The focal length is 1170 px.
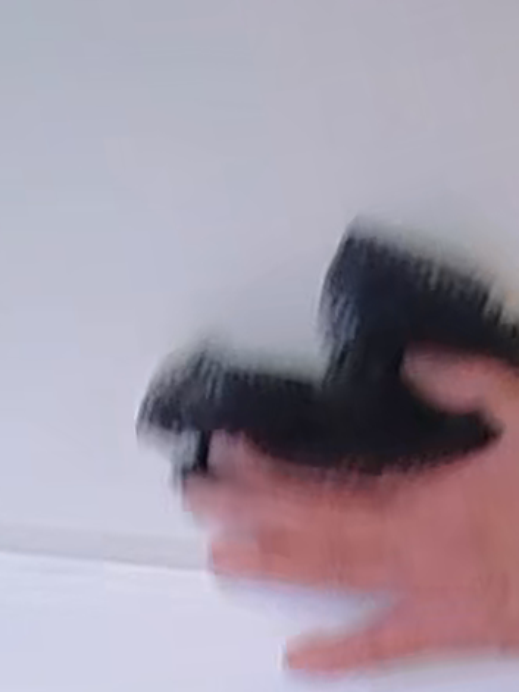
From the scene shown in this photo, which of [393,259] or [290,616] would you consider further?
[290,616]

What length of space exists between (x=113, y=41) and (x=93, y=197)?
0.182ft

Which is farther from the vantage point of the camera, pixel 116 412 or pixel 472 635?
pixel 116 412

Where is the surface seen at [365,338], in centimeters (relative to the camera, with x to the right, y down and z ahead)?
(3.3, -0.2, 36.9)

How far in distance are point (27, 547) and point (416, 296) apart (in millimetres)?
173

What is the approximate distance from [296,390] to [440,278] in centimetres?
5.8

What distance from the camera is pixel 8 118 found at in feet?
1.253

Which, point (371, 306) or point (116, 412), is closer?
point (371, 306)

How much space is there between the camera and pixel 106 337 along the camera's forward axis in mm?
413

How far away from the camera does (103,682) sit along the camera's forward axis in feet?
1.495

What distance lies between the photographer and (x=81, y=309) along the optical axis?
41.0 centimetres

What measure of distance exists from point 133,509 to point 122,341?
0.058 meters

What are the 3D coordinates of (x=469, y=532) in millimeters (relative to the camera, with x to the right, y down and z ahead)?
(66, 58, 369)

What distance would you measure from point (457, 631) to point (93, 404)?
0.477ft

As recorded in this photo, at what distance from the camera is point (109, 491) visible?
42.0 cm

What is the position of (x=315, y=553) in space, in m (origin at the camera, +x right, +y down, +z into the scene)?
(0.018, 0.067, 0.389)

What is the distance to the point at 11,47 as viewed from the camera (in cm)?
36.9

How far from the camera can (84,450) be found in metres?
0.422

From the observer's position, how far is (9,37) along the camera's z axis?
1.204 ft

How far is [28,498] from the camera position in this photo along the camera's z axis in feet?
1.396

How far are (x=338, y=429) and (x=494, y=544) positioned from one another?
0.060 m
